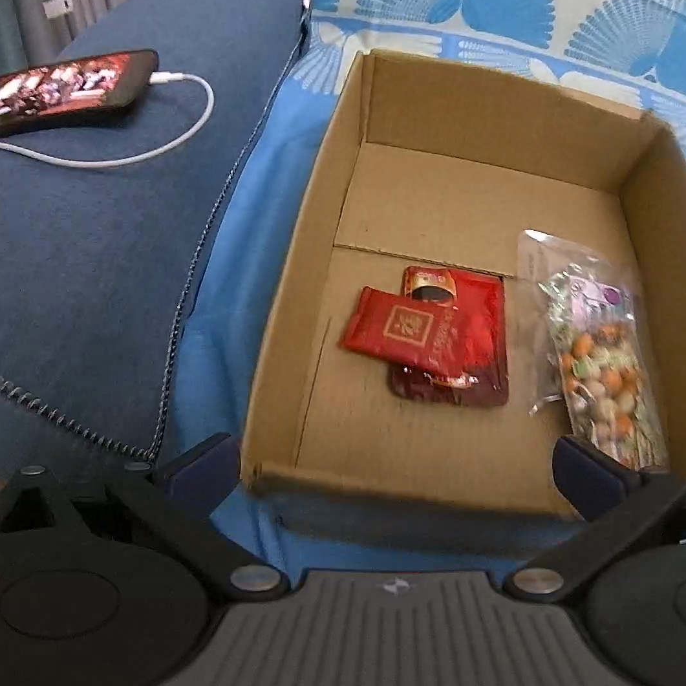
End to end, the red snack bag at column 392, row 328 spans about eight centimetres.
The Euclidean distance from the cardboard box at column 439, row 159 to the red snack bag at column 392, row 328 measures twenty centimetres.
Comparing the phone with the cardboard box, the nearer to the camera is the phone.
